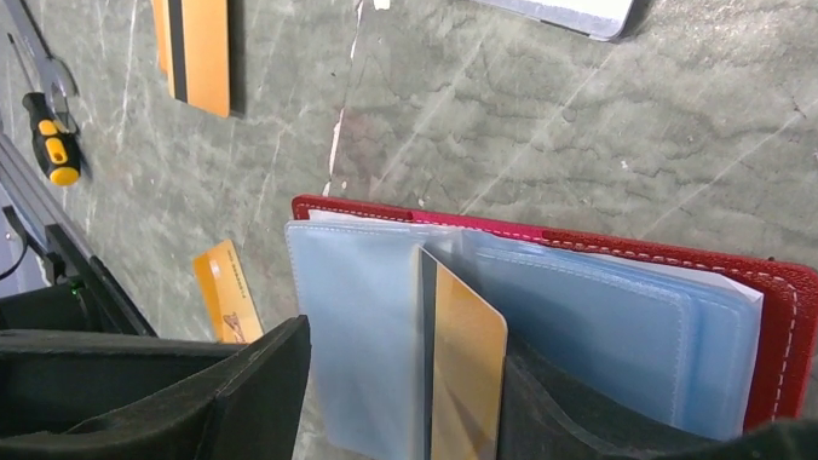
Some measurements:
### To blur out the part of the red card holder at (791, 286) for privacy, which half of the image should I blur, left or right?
right

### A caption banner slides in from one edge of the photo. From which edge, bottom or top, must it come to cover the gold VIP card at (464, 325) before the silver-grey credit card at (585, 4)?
bottom

